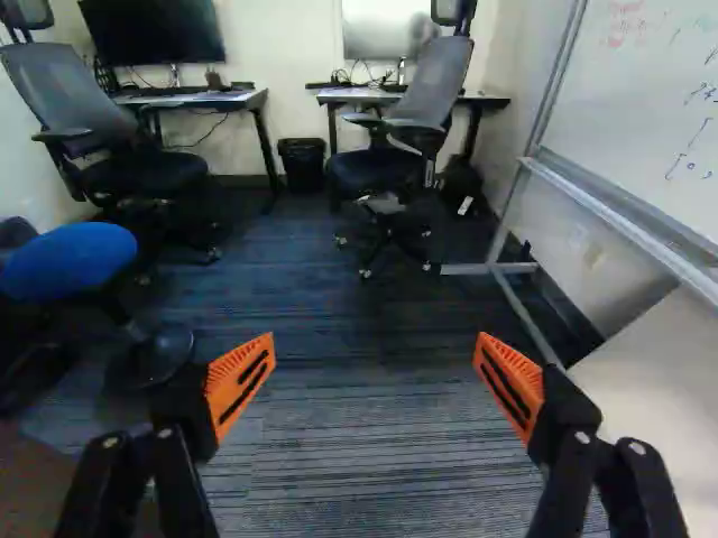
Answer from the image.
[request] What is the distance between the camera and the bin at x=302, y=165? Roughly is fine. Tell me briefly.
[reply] Its depth is about 215 cm.
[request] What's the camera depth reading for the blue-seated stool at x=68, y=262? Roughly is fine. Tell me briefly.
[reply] I'd estimate 69 cm.
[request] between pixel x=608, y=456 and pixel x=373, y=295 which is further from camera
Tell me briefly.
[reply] Pixel x=373, y=295 lies farther out.
